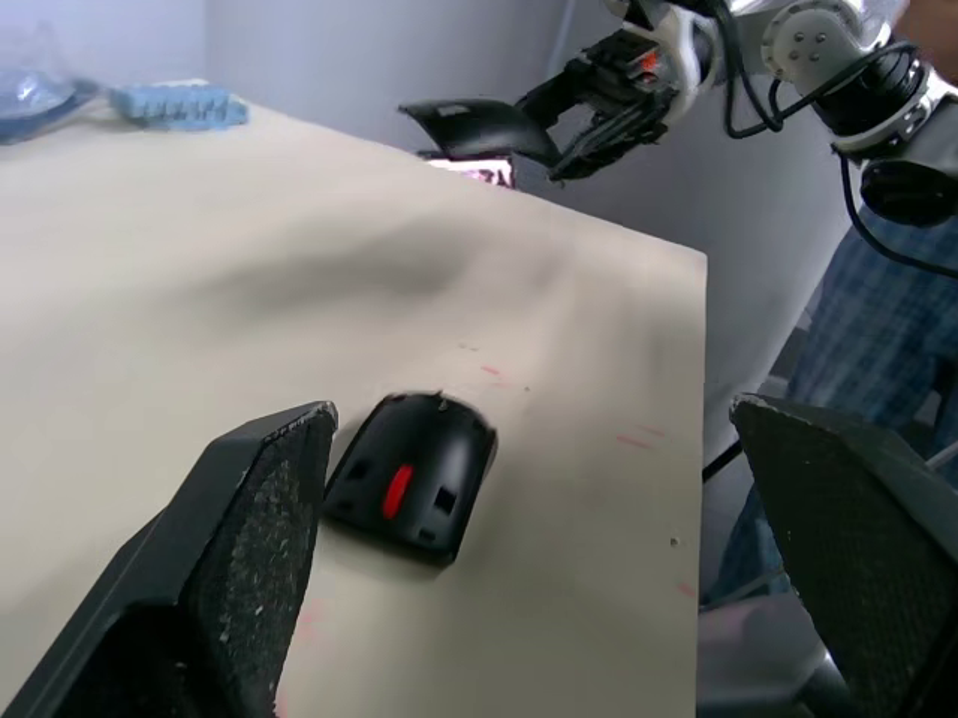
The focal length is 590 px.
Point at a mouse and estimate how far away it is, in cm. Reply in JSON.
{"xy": [404, 485], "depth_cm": 23.1}
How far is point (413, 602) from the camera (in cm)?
21.5
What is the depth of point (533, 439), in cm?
31.5
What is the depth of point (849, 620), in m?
0.072
